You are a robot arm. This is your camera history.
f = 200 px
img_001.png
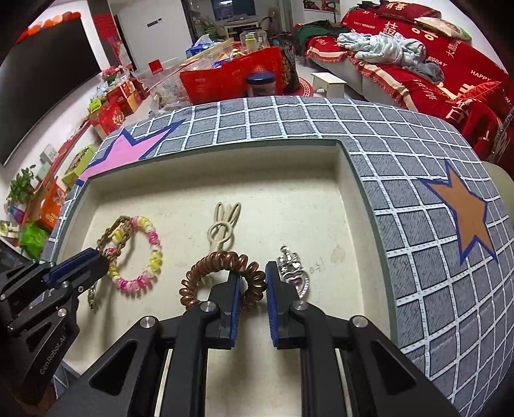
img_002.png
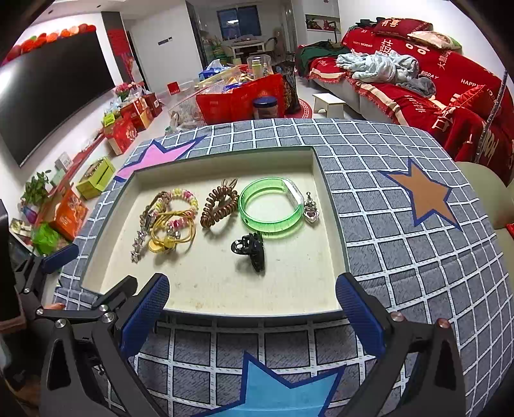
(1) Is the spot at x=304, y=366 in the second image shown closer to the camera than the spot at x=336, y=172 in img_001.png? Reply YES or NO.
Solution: YES
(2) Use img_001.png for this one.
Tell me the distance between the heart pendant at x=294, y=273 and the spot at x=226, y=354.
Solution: 71 mm
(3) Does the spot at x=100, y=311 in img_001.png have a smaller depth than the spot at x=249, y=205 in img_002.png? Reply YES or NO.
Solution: YES
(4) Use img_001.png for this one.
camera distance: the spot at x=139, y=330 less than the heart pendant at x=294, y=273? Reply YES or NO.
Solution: YES
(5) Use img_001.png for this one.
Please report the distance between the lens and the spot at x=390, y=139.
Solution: 197 mm
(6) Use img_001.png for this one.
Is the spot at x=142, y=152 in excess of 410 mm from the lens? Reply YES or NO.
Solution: NO
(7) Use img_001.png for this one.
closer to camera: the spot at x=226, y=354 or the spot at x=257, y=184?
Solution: the spot at x=226, y=354
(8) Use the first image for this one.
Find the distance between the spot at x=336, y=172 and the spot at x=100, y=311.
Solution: 251 mm
